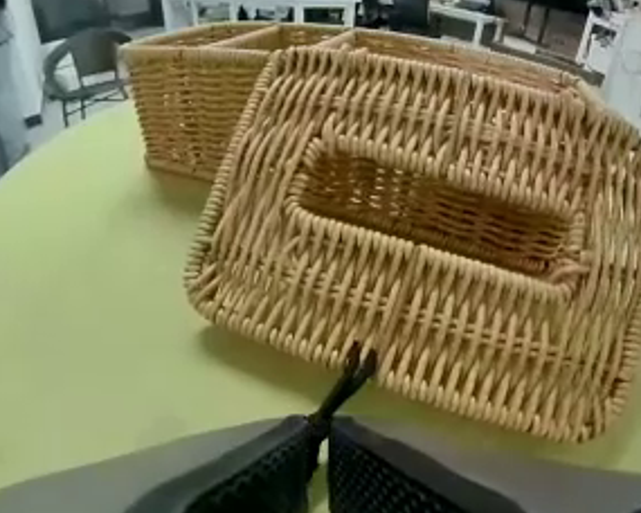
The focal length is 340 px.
<question>Compute the norm of the vector from point x=111, y=46 to point x=592, y=39.
A) 25.6 feet
B) 6.3 feet
C) 12.7 feet</question>
<answer>C</answer>
<question>Compute the norm of the vector from point x=158, y=1 to point x=55, y=109.
A) 9.2 feet
B) 12.9 feet</question>
<answer>A</answer>
<question>Compute the norm of the vector from point x=68, y=253 to point x=282, y=1.
A) 13.2 feet
B) 4.5 feet
C) 6.5 feet
D) 9.2 feet</question>
<answer>D</answer>
<question>Is point x=158, y=1 or is point x=518, y=3 the farther one from the camera?
A) point x=158, y=1
B) point x=518, y=3</question>
<answer>A</answer>
<question>please estimate depth for point x=111, y=46
A) 5.5 feet
B) 9.1 feet</question>
<answer>A</answer>
<question>Find the distance between point x=68, y=253 and the camera.
A) 0.6 feet
B) 0.3 feet</question>
<answer>A</answer>
